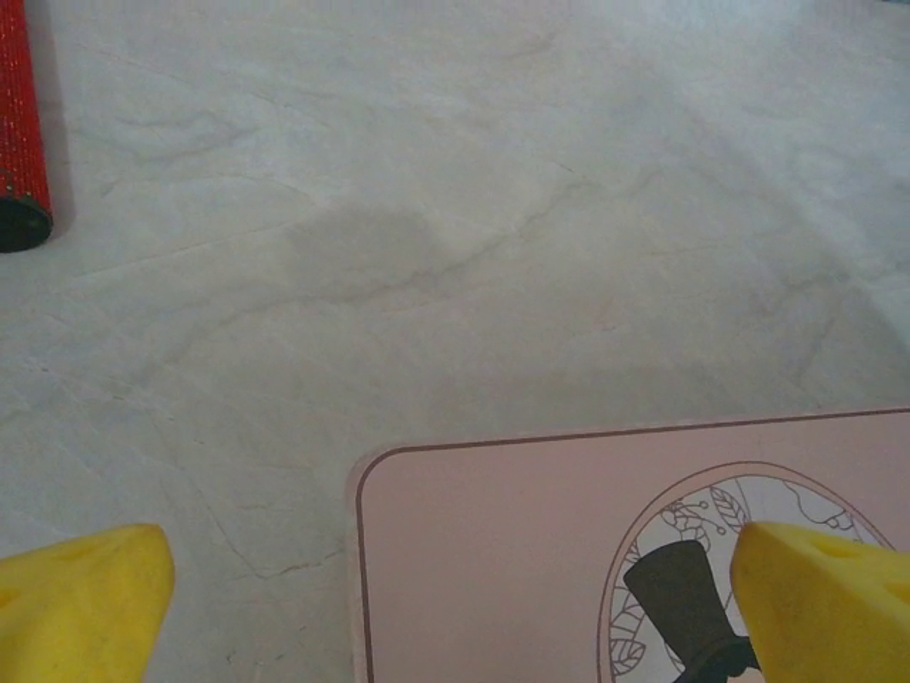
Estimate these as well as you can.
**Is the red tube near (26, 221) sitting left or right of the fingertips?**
Left.

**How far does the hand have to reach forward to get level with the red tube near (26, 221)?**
About 171 mm.

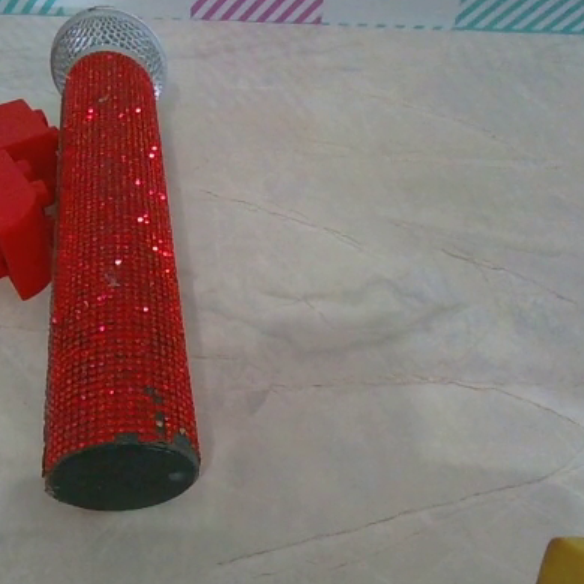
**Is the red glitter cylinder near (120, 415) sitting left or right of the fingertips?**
Left.

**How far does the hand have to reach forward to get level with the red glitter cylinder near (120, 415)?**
About 51 mm.

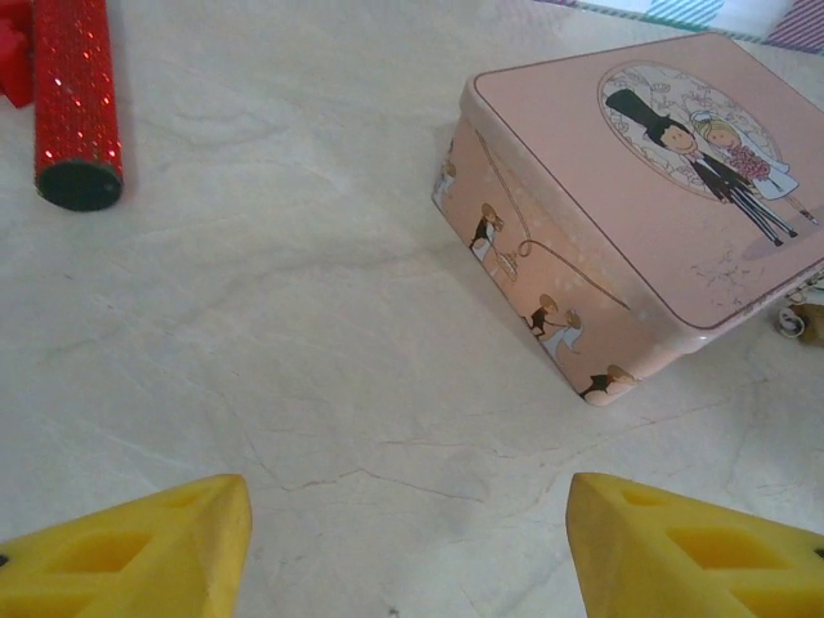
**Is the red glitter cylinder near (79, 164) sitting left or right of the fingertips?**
Left.

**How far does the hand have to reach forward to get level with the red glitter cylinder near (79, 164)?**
About 187 mm.

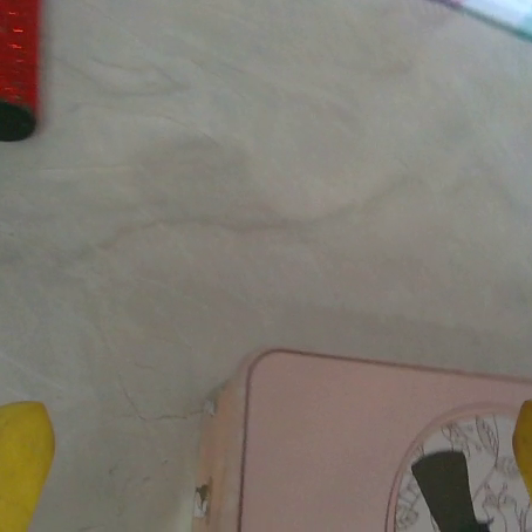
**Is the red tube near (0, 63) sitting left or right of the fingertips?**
Left.

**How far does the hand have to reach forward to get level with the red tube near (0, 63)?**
About 212 mm.

